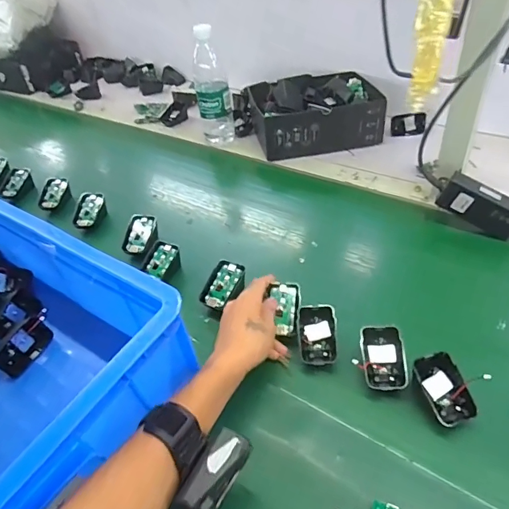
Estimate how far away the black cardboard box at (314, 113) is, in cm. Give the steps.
Edge pixels: (252, 122), (387, 101)
Real size: about 28.1 cm
Size in pixels = sqrt((387 - 252)^2 + (122 - 101)^2) = 137 px
Focal length: about 420 px
Distance from the camera = focal length * real size / size in pixels = 420 * 28.1 / 137 = 86.1 cm
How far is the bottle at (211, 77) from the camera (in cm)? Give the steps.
Edge pixels: (199, 23), (222, 145)
Real size: about 25.1 cm
Size in pixels = sqrt((222 - 199)^2 + (145 - 23)^2) = 124 px
Distance from the camera = focal length * real size / size in pixels = 420 * 25.1 / 124 = 85.0 cm
